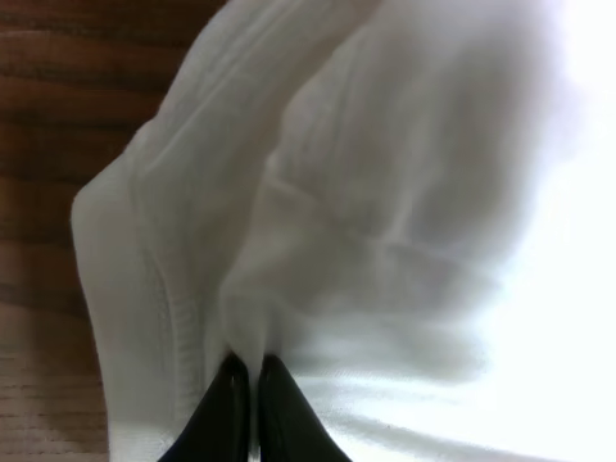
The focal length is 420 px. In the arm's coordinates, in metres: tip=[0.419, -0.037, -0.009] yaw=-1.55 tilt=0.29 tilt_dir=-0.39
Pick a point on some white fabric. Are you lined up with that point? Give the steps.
White fabric: at (371, 213)
Spot straight below the gripper: (248, 377)
Gap right in the picture ≈ 0.026 m
Gap up in the picture ≈ 0.038 m
Picture right, in the arm's axes = (cos(yaw), sin(yaw)) = (cos(-1.55), sin(-1.55)) = (0.021, -1.000)
Picture up, in the arm's axes = (-sin(yaw), cos(yaw)) = (1.000, 0.021)
Move = gap right · picture right + gap up · picture up = 0.026 · (0.021, -1.000) + 0.038 · (1.000, 0.021) = (0.039, -0.025) m
Goal = tip + move = (0.419, -0.037) + (0.039, -0.025) = (0.458, -0.062) m
Length of the move = √(0.039² + (-0.025)²) = 0.046 m
Lined up (within 0.02 m)? 0.046 ≥ 0.02, so no
